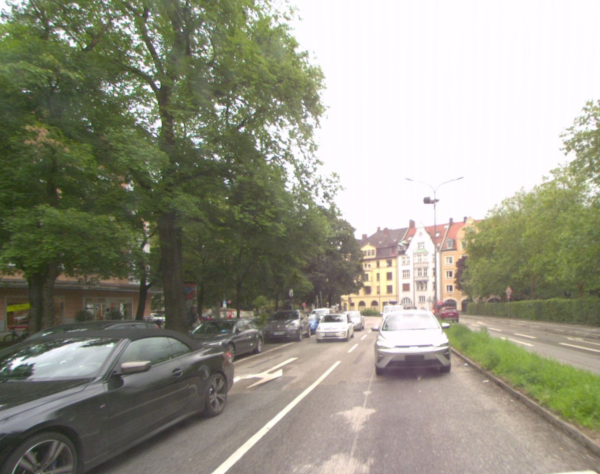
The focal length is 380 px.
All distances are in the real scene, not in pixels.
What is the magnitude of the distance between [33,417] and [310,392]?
4.90 m

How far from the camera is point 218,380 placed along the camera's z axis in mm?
5901

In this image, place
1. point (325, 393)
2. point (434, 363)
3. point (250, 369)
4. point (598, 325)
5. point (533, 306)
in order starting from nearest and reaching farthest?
point (325, 393)
point (434, 363)
point (250, 369)
point (598, 325)
point (533, 306)

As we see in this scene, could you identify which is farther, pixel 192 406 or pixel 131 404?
pixel 192 406

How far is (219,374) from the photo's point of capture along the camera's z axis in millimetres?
6057

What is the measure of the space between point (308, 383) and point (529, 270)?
4234 cm

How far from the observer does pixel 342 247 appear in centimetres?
5797

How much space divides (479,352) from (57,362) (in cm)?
928

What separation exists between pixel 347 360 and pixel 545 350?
7.64 metres

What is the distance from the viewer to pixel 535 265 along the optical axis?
38.2 meters

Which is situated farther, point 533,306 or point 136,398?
point 533,306

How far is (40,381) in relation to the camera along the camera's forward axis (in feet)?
17.6

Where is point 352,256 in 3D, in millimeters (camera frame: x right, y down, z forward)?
(8287, 2868, 57936)

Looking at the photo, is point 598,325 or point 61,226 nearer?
point 61,226

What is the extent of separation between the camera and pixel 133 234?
1533cm

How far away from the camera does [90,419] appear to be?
3740mm

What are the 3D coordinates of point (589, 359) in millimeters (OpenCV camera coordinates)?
(9019, 3634, 9578)

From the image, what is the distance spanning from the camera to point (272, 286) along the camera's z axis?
36453 millimetres

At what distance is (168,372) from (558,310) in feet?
99.9

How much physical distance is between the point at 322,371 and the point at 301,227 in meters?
10.8

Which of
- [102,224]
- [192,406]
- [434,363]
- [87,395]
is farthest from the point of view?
[102,224]

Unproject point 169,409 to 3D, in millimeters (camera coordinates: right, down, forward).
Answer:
(-1543, 2103, 4788)

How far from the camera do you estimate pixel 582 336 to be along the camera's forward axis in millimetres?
16110
